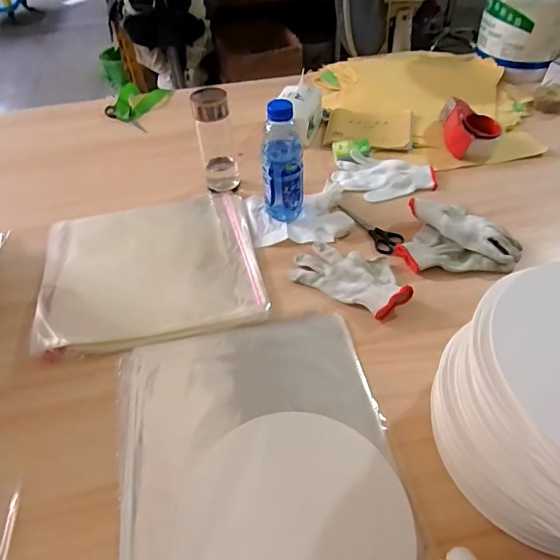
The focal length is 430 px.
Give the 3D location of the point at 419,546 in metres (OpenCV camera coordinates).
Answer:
(0.140, 0.267, 0.434)

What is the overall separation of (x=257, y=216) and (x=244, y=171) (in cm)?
15.8

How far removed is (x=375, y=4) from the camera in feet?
4.018

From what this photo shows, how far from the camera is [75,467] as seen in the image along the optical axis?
500 mm

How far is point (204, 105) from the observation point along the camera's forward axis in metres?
0.733

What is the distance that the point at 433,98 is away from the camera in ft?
3.314

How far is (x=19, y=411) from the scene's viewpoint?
21.82 inches

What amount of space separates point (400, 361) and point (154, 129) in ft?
2.622

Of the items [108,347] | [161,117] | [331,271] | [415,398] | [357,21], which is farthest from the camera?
[357,21]

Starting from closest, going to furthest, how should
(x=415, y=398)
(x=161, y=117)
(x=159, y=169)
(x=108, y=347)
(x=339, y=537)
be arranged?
(x=339, y=537), (x=415, y=398), (x=108, y=347), (x=159, y=169), (x=161, y=117)

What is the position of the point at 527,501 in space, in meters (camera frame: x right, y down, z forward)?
(0.215, 0.192, 0.376)

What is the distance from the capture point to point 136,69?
2.309 metres

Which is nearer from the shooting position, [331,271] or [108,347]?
[108,347]

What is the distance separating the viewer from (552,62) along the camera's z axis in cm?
106.6

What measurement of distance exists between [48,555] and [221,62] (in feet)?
7.548

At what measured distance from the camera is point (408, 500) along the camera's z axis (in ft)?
1.502

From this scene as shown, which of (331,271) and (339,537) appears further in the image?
(331,271)

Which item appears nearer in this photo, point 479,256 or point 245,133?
point 479,256

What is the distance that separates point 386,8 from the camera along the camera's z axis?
1.238 metres

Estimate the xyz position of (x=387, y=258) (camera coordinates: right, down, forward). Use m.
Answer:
(0.172, -0.034, 0.691)

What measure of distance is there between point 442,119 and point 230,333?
27.10 inches

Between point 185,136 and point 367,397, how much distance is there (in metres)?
0.749

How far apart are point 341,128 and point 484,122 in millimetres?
292
